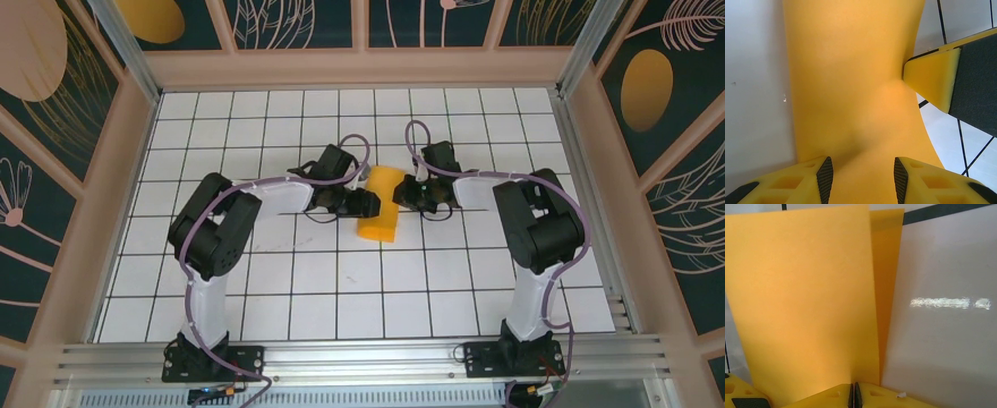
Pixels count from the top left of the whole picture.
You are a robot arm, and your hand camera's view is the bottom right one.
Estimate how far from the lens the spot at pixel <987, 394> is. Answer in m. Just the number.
0.063

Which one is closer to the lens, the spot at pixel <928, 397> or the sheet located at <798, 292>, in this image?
spot at pixel <928, 397>

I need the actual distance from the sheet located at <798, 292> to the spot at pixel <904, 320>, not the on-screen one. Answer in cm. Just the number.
5.1

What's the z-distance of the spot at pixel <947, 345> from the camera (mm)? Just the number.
68

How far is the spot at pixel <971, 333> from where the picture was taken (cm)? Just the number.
6.4

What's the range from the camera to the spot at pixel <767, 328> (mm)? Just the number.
117

